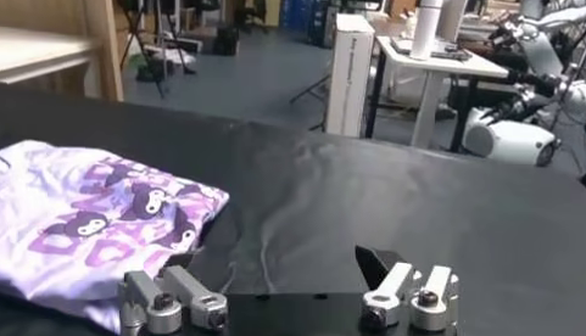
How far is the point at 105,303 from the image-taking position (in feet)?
0.92

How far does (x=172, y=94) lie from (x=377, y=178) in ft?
10.52

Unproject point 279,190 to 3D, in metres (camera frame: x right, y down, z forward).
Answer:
(-0.017, 0.027, 0.489)

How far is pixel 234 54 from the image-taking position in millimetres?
5213

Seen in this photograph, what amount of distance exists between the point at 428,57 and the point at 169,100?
2463mm

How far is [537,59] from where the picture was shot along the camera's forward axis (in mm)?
2421

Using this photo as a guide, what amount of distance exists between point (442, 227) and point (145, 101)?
3136 millimetres

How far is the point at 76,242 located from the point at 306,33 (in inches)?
280.79

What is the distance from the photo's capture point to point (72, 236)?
318 mm

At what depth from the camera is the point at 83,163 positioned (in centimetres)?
41.8

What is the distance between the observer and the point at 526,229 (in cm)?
47.1

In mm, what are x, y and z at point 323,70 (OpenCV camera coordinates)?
(354, -1173, 4825)

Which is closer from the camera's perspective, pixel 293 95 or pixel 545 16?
pixel 545 16

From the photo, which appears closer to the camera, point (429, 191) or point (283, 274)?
point (283, 274)

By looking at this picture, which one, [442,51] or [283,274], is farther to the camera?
[442,51]

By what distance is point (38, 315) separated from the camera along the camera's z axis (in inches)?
10.99

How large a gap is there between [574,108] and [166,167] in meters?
1.43

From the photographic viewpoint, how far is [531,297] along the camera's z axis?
369mm

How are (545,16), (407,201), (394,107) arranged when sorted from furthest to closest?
(394,107) > (545,16) > (407,201)

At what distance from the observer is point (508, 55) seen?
8.036ft

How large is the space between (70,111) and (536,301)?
2.249ft

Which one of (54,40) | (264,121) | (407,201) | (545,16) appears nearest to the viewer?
(407,201)

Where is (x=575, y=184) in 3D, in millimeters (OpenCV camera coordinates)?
(396, 23, 592)
